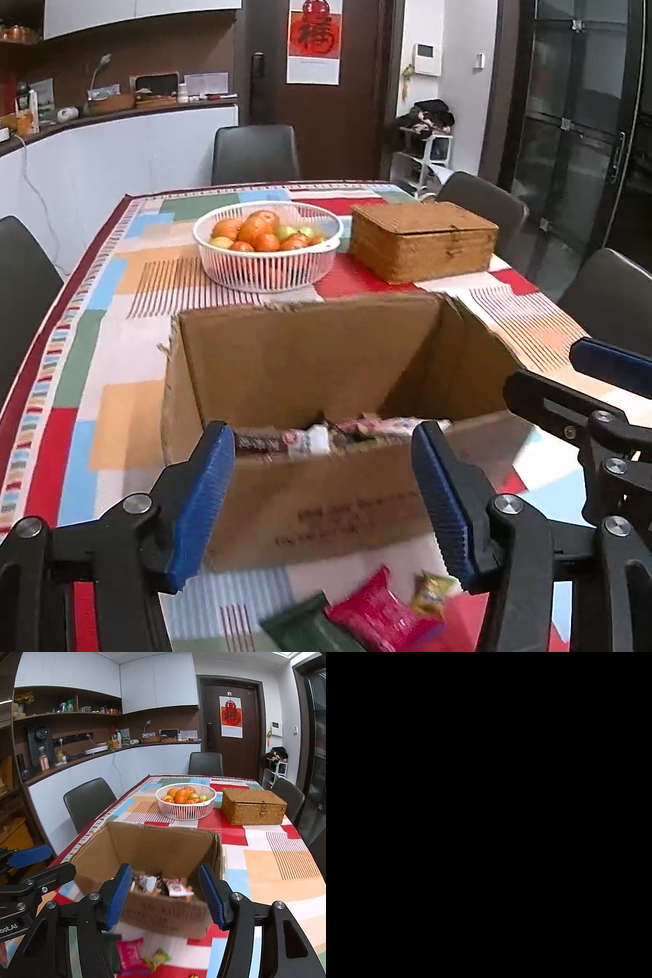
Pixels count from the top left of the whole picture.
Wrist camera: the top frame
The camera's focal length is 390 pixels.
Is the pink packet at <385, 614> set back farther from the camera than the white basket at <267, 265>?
nope
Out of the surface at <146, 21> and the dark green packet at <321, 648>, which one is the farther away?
surface at <146, 21>
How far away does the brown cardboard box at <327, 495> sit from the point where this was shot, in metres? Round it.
0.21
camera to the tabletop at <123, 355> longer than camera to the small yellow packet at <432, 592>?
yep
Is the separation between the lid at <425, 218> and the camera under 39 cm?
nope
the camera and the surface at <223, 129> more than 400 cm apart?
nope
